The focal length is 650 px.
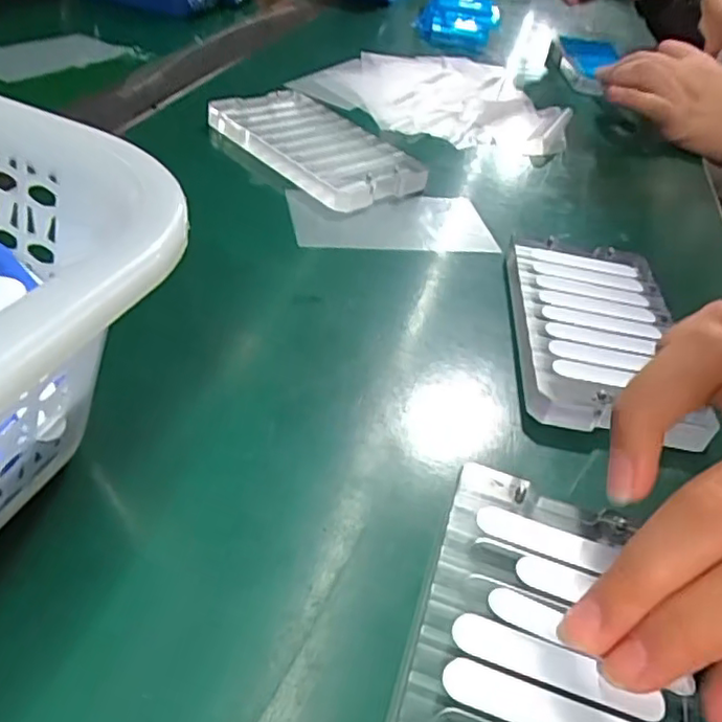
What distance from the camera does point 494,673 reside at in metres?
0.155

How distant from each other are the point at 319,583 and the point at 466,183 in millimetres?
268

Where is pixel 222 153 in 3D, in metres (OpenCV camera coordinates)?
(-0.081, -0.121, 0.379)

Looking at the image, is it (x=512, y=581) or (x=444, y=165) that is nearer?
(x=512, y=581)

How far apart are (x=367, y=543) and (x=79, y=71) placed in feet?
1.278

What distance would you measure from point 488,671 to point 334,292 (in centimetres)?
16.7

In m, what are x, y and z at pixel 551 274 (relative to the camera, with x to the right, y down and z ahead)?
(0.087, -0.040, 0.298)

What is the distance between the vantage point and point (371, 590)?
179 mm

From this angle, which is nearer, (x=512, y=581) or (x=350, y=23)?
(x=512, y=581)

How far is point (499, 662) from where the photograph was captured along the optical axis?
0.157m

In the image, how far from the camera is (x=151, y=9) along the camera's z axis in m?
0.569

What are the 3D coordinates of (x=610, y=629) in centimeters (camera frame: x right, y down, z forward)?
(6.0, 6.5, 15.7)

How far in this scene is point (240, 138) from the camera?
1.235 feet

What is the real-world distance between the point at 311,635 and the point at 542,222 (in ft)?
0.862

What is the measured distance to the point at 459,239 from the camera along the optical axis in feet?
1.093

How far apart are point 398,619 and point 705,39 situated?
2.331 ft

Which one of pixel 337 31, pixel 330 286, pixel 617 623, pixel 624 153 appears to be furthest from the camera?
pixel 337 31

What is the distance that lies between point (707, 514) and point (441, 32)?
1.851 feet

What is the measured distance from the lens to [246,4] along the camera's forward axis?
1.999ft

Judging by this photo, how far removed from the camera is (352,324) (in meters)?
0.269

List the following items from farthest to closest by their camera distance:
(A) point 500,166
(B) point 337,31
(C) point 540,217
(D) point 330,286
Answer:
1. (B) point 337,31
2. (A) point 500,166
3. (C) point 540,217
4. (D) point 330,286

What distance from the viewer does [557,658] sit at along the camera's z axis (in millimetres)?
160
